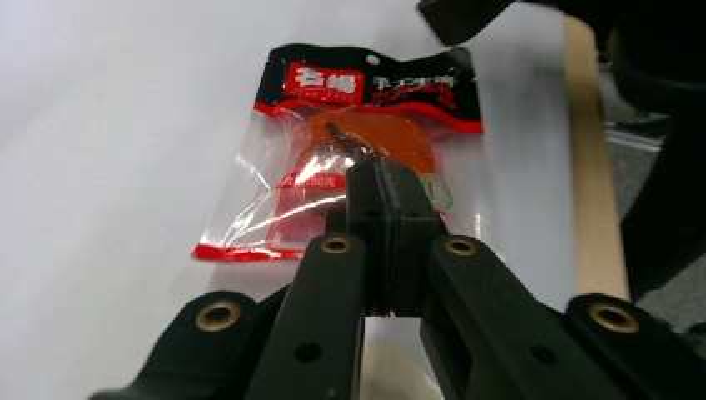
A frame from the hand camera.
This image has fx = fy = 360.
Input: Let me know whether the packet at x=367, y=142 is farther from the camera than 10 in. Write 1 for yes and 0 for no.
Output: 0
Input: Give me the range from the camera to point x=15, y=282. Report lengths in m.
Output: Estimated at 0.140 m.
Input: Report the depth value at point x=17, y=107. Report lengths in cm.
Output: It's 19.4 cm away.
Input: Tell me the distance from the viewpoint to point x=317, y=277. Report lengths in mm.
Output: I'd say 66 mm.
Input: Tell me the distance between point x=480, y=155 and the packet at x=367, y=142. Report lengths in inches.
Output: Around 2.8 in.
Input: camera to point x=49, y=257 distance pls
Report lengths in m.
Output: Close to 0.147 m.
